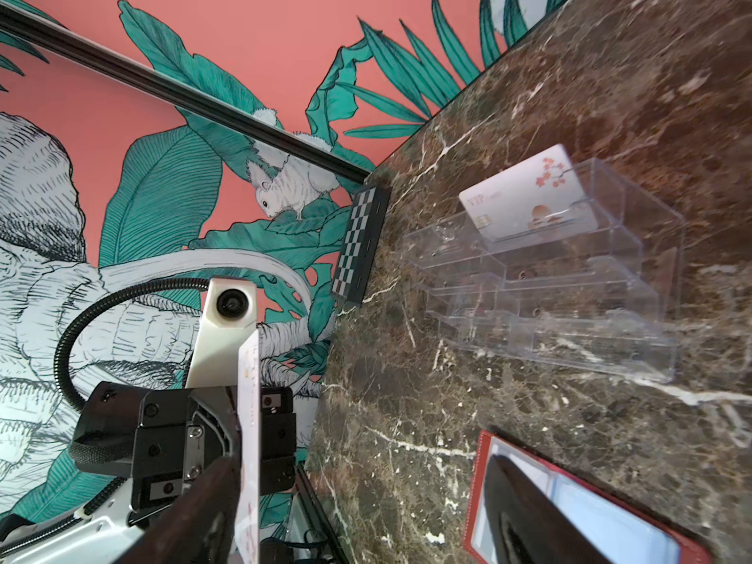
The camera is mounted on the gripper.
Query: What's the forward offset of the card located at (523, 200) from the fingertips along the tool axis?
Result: 16.1cm
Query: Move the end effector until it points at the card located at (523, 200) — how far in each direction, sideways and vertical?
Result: right 11.4cm, up 4.1cm
